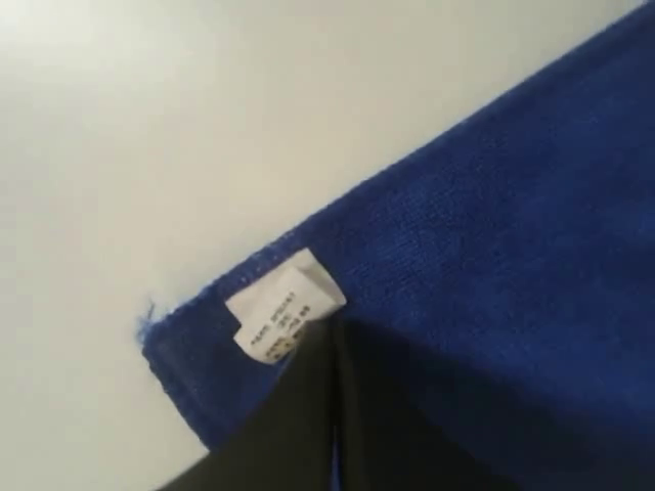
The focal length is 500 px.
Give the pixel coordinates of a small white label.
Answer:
[286, 306]

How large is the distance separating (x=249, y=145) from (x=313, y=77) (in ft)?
0.080

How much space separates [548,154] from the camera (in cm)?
11.0

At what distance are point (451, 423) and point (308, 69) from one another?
92 mm

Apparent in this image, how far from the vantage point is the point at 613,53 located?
0.106m

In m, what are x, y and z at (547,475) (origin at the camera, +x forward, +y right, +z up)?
(0.115, 0.050, -0.057)

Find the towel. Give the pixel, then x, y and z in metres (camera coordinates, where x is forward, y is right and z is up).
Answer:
(490,234), at (0.113, 0.037, -0.003)

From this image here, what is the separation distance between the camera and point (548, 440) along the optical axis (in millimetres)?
114

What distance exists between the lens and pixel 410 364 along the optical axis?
119 millimetres

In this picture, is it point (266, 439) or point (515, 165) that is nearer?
point (266, 439)

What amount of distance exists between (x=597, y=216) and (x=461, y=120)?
0.116 feet

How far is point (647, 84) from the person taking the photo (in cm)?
10.4

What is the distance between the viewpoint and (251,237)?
13.2 cm

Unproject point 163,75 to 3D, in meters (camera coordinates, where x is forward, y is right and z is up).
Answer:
(0.137, -0.044, 0.040)

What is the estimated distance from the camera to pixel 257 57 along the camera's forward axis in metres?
0.128

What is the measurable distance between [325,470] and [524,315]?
6.6cm

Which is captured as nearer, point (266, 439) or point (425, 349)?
point (266, 439)

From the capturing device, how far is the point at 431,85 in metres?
0.116
